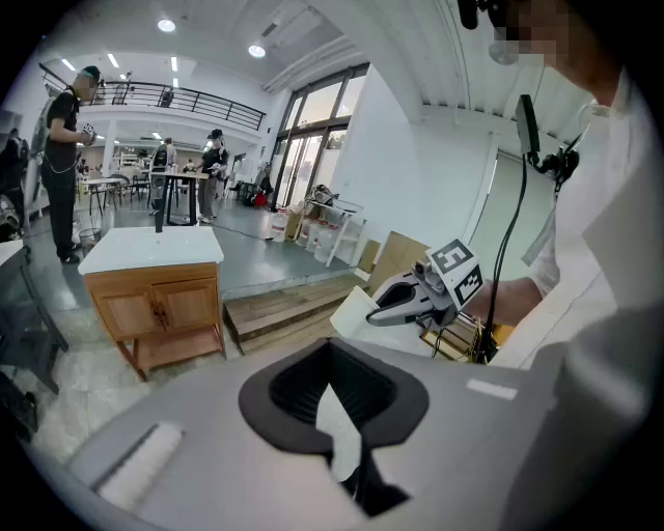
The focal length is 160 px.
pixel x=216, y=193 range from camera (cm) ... 212
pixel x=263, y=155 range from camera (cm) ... 450
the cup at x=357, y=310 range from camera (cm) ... 26
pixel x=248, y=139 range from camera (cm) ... 427
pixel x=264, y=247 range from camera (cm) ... 205
